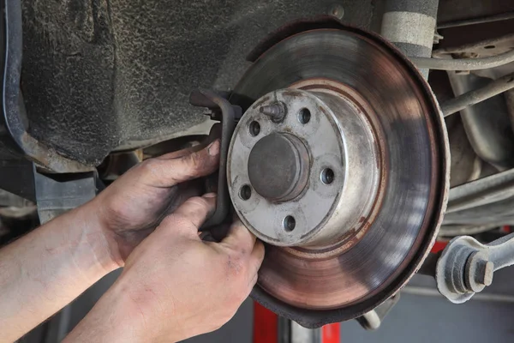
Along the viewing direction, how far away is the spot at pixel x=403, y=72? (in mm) around 744 millimetres
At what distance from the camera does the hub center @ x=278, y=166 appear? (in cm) around 73 centimetres
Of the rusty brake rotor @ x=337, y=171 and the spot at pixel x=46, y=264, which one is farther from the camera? the spot at pixel x=46, y=264
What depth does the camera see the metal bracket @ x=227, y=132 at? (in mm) around 811 millimetres
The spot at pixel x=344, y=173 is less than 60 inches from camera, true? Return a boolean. true
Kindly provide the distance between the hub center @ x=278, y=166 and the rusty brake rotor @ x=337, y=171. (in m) around 0.06 metres
